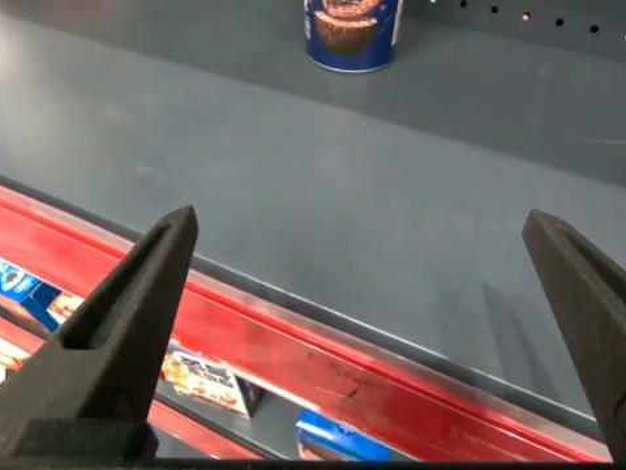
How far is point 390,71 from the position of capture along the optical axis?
27.1 cm

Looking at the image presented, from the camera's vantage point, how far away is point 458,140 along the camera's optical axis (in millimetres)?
228

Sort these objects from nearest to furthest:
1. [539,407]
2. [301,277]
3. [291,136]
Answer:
[539,407]
[301,277]
[291,136]

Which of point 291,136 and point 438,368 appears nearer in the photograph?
point 438,368

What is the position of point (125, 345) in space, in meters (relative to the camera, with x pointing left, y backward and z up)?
(0.035, -0.080, -0.020)

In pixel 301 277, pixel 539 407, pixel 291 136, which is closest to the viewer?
pixel 539 407

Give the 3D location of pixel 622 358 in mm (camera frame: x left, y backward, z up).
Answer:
(-59, -78, -24)

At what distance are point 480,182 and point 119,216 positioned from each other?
175mm

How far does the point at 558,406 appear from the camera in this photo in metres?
0.142

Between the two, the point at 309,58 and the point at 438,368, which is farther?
the point at 309,58

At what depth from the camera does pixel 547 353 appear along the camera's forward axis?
154mm

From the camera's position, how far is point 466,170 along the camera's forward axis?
0.702 ft

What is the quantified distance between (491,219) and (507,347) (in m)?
0.063

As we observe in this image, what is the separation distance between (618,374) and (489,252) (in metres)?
0.107

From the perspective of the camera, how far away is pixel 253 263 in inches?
7.31

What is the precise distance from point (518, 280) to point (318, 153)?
4.57 inches

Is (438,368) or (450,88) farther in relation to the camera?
(450,88)

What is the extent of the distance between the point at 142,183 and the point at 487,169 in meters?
0.174

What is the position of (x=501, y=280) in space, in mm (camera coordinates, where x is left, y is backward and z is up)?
(-79, -174, -19)

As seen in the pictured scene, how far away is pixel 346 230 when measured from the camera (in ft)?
0.635

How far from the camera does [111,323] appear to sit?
0.279 feet

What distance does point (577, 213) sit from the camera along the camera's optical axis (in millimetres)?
194
